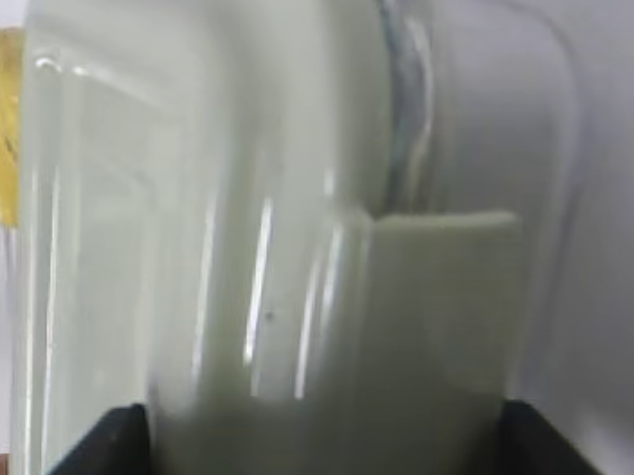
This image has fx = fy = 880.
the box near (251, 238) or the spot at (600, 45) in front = box near (251, 238)
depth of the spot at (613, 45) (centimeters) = 12.9
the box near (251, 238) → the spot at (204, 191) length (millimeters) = 8
